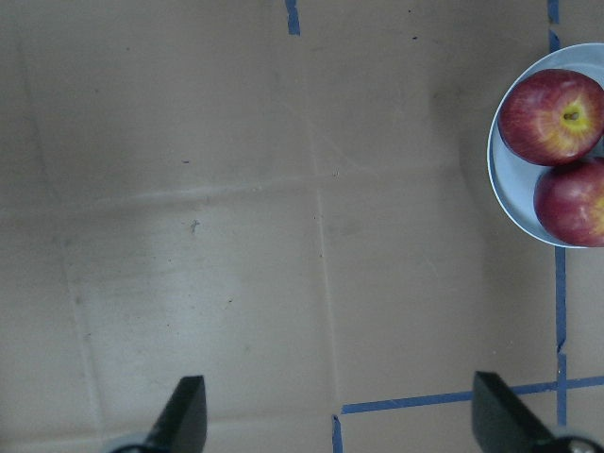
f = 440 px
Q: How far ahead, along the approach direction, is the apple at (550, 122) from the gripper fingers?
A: 20 centimeters
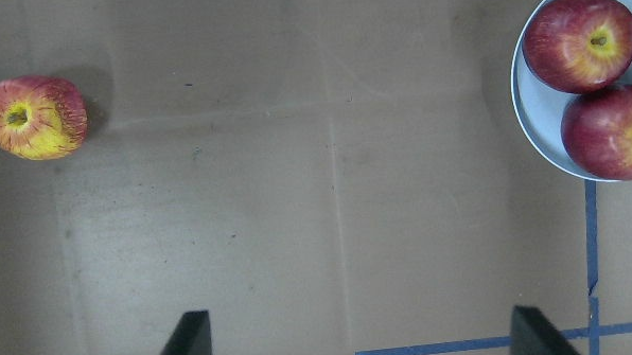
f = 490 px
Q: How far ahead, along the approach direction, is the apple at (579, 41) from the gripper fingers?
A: 22 centimeters
